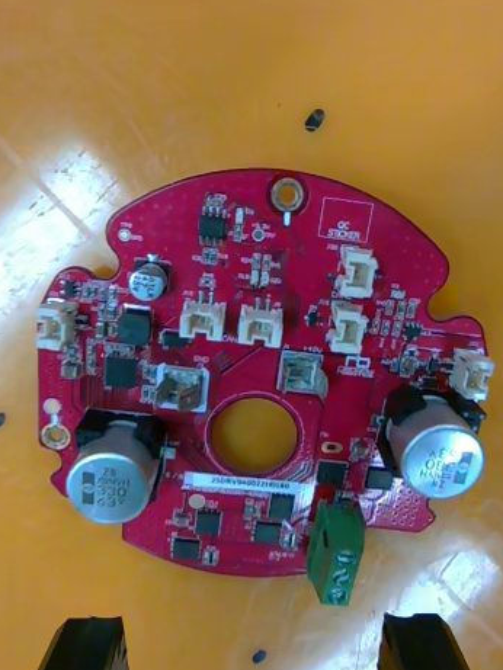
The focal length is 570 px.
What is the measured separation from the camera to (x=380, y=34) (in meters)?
0.117

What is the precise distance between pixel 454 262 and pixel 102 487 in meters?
0.086

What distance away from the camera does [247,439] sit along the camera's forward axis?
12.5 cm

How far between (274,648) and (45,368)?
8.8cm

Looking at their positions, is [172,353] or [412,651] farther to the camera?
[172,353]

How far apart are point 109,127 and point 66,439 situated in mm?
66

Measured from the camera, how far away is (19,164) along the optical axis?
0.390 feet

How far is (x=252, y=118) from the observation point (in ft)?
0.389

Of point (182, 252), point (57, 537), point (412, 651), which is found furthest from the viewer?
point (57, 537)

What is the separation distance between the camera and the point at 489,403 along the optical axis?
0.128m

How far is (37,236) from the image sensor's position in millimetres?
121

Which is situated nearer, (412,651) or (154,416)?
(412,651)

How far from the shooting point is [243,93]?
0.118 metres

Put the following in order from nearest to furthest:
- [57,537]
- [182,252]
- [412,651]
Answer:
[412,651], [182,252], [57,537]

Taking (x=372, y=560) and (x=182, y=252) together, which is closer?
(x=182, y=252)

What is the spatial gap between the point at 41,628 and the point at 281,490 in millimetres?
69

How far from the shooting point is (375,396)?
0.118 metres

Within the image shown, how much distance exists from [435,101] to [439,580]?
0.109 meters

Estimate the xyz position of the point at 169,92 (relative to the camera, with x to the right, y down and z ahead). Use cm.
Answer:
(-1.7, -4.9, 11.8)

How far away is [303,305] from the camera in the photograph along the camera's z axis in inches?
4.41

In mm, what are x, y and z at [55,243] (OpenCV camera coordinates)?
(-41, -19, 121)

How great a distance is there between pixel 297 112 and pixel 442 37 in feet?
0.108

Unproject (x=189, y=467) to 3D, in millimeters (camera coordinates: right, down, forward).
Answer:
(-13, 29, 123)
